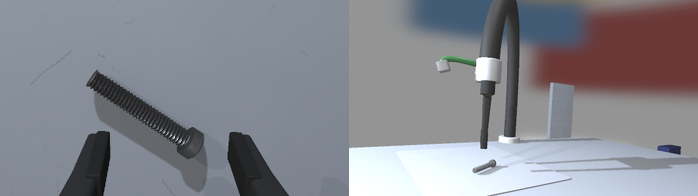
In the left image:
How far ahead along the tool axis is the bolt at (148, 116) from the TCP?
1.6 in

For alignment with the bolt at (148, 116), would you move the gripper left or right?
Left

